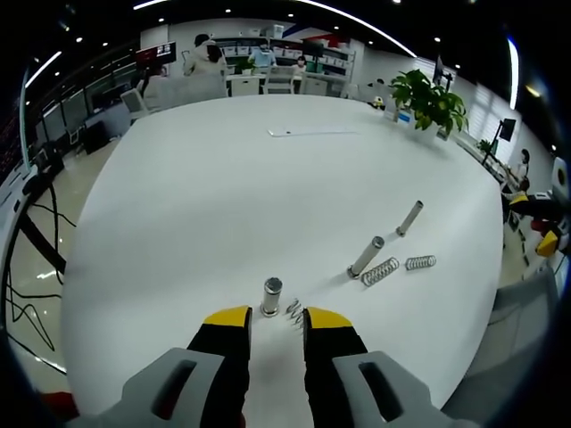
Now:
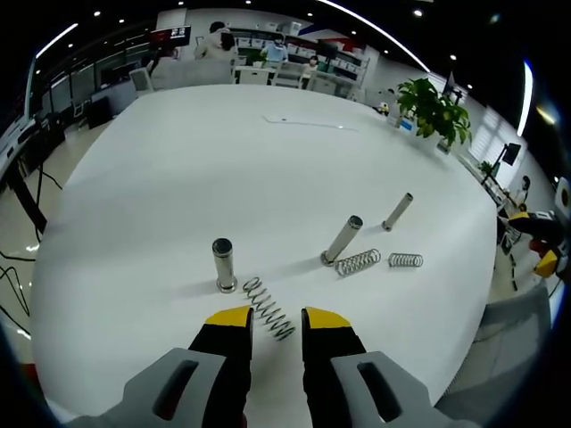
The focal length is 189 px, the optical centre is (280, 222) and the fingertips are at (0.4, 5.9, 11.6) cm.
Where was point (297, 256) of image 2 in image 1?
[325, 272]
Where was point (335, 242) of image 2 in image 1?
[359, 259]
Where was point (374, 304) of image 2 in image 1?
[396, 307]
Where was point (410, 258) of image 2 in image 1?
[424, 259]
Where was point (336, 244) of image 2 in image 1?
[361, 260]
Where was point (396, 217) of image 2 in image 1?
[409, 223]
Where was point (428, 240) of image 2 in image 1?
[439, 238]
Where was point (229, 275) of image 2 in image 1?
[275, 304]
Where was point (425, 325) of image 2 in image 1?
[441, 318]
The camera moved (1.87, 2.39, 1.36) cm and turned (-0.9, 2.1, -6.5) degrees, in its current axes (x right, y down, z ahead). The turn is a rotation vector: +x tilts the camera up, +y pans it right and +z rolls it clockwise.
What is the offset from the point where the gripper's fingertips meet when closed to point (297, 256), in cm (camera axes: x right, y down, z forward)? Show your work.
In image 1: (325, 272)
Lens distortion: too large to triangulate
Depth ≈ 17.7 cm
Right of the camera = (x - centre x) · depth / focal length = (297 - 280) · 17.7 / 189 = 1.6 cm
Down from the camera = (y - centre y) · depth / focal length = (256 - 222) · 17.7 / 189 = 3.2 cm
From the fingertips = (right, down, depth) - fingertips = (1.6, 3.2, 17.7) - (0.4, 5.9, 11.6) = (1.2, -2.7, 6.1) cm
Between the fingers? no
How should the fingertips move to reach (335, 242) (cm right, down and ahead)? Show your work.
In image 1: (359, 259)
Lens distortion: too large to triangulate
Depth ≈ 15.8 cm
Right of the camera ≈ 4.7 cm
Down from the camera ≈ 1.8 cm
From the fingertips = (right, down, depth) - fingertips = (4.7, 1.8, 15.8) - (0.4, 5.9, 11.6) = (4.3, -4.1, 4.2) cm
Between the fingers? no
